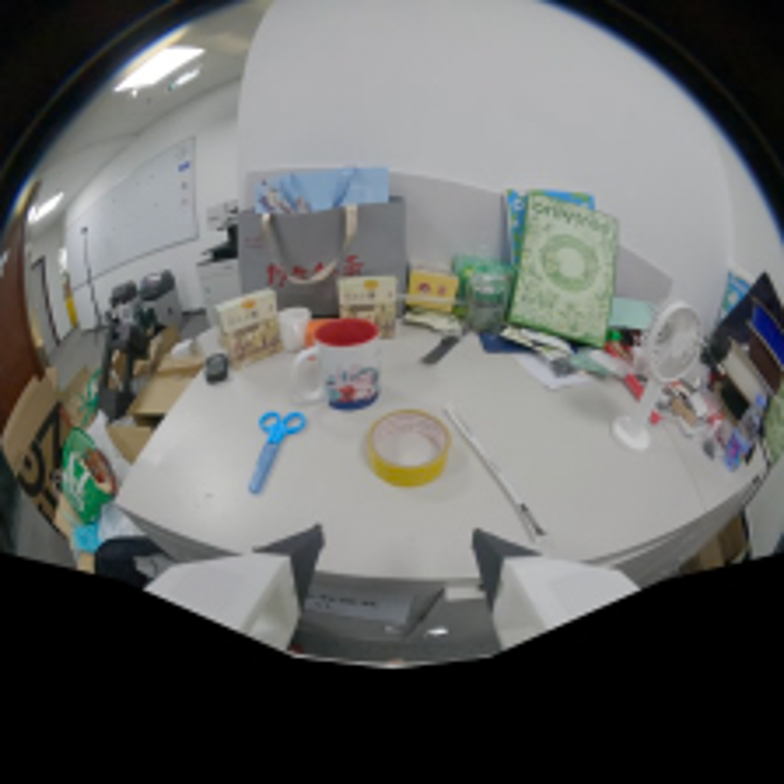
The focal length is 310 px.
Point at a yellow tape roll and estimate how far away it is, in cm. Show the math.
Pixel: (407, 446)
Endpoints: (369, 448), (446, 448)
Size in pixels = 446 - 369 = 77 px
Real size ~ 8.5 cm
Depth = focal length * real size / size in pixels = 310 * 8.5 / 77 = 34.2 cm
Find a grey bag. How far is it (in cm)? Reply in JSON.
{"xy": [327, 257], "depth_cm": 49.0}
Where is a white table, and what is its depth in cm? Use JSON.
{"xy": [579, 474], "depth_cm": 30.1}
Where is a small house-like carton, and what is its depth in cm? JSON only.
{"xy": [250, 327], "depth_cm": 45.1}
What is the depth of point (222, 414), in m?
0.38
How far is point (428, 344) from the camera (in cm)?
53.8
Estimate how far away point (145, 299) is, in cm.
200.3
